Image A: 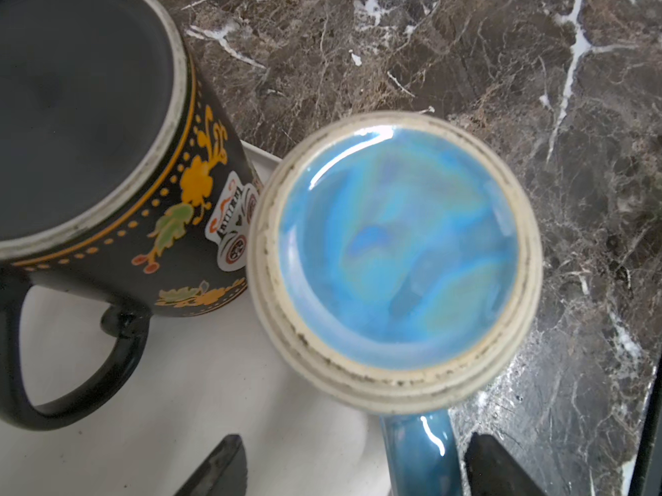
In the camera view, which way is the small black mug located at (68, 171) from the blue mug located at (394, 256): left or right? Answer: left
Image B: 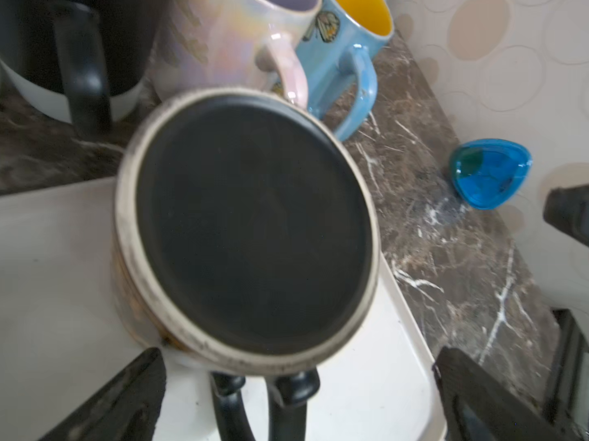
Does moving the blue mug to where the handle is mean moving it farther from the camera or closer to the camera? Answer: closer
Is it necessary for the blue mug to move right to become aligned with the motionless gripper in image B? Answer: no
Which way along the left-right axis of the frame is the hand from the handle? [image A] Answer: left
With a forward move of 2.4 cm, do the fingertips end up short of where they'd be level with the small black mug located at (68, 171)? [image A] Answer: yes
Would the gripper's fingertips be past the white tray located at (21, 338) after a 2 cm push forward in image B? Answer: no
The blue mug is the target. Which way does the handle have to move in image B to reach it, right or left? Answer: right
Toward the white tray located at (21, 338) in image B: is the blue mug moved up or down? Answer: down
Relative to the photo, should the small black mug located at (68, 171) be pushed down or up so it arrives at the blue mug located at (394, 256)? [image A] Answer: down
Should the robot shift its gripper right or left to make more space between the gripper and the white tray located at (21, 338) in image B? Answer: right
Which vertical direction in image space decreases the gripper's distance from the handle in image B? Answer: up
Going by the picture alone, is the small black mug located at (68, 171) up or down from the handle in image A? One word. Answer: up
